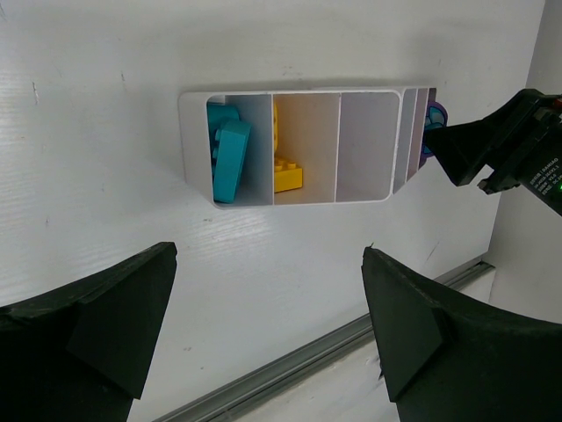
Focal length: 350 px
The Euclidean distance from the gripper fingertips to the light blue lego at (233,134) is 14.6 cm.
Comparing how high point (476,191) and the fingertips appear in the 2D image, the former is higher.
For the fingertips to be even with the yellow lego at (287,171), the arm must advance 15.6 cm.
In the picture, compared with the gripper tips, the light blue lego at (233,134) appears higher.
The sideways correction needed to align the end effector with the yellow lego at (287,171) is 1.1 cm right.
